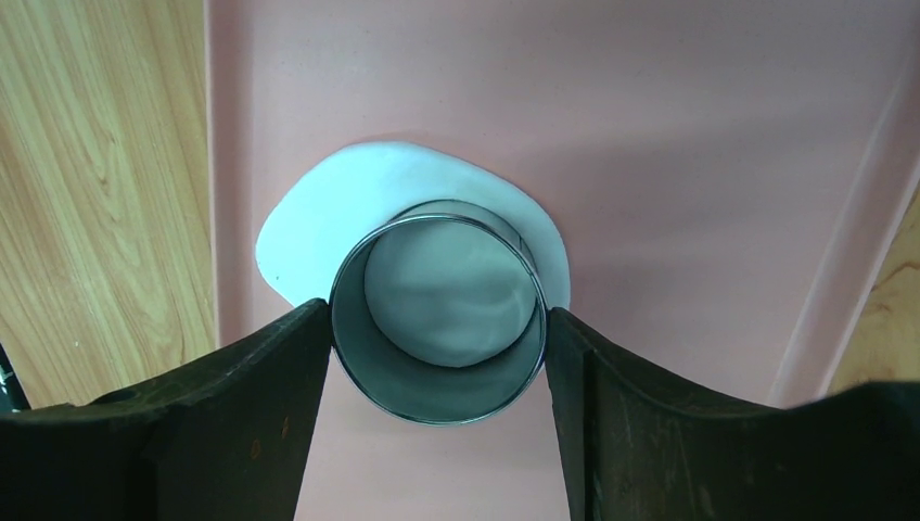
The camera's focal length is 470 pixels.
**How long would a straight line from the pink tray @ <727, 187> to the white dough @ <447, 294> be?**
4.0 in.

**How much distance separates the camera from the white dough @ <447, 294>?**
6.8 in.

